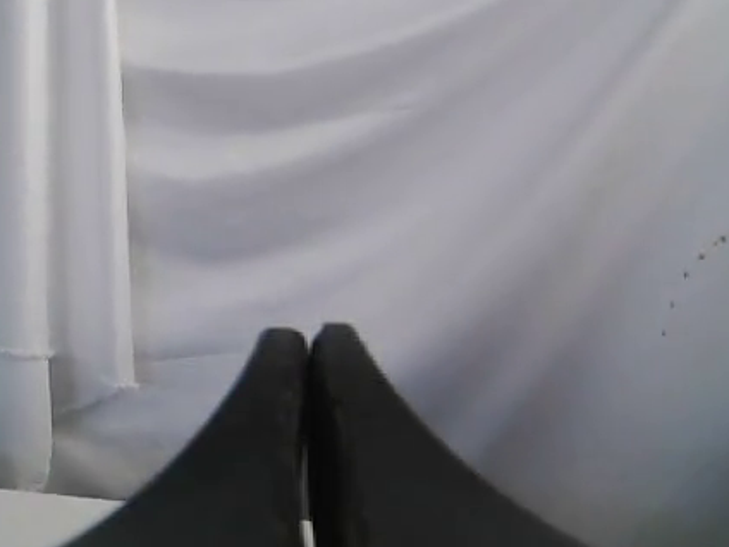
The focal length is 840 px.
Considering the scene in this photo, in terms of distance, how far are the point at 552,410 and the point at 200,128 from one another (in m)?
0.483

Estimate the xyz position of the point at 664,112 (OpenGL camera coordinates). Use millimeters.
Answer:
(305, 165, -883)

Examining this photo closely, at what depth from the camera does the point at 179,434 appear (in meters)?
0.949

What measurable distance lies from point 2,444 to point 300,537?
91.7 centimetres

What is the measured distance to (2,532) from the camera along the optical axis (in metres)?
0.656

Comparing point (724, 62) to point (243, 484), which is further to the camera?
point (724, 62)

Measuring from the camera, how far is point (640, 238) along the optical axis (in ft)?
2.997

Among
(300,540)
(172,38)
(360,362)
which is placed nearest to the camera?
(300,540)

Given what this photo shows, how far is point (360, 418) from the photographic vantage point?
91mm

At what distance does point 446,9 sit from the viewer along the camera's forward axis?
846 mm

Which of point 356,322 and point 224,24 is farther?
point 356,322

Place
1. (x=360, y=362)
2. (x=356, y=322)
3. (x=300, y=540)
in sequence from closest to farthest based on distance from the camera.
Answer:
(x=300, y=540), (x=360, y=362), (x=356, y=322)

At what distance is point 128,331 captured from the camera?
918 mm

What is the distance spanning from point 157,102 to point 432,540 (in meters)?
0.844

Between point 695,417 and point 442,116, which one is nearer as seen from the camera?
point 442,116

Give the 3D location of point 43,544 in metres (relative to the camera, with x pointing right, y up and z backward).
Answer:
(-0.242, -0.203, -0.648)

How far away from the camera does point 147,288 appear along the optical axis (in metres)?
0.916

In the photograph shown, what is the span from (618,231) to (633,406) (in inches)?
7.53

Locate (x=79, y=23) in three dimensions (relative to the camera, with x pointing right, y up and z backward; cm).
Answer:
(-28.0, 24.6, -80.0)

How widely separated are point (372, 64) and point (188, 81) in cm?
19.1

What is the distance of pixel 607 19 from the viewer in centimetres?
86.5

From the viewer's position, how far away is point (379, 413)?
0.093m

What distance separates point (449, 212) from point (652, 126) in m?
0.222
